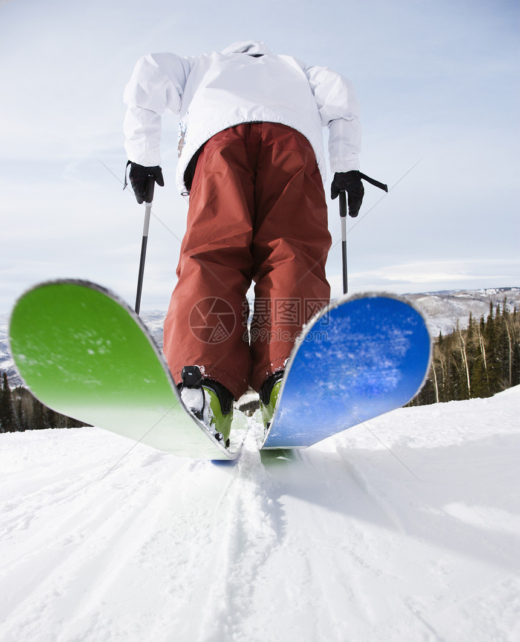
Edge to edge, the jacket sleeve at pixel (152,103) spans 0.22 metres.
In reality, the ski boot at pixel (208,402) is 0.12 metres wide.
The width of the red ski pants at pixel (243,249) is 0.46 metres.
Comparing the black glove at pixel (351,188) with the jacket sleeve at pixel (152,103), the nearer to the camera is the jacket sleeve.
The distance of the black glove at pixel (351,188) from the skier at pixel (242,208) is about 0.77 metres.
